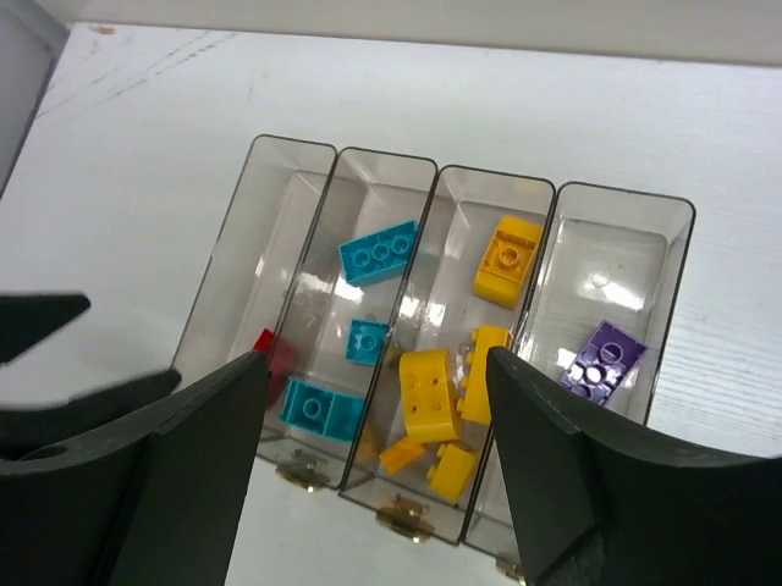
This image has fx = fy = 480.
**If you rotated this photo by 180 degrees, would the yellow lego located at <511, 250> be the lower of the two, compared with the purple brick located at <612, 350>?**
Yes.

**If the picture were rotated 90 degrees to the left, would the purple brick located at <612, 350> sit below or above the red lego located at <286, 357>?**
Above.

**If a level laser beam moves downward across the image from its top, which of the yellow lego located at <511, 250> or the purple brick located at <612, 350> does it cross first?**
The yellow lego.

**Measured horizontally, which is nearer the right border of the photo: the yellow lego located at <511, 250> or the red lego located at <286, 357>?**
The yellow lego.

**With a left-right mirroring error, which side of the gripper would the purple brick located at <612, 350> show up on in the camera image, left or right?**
Left.

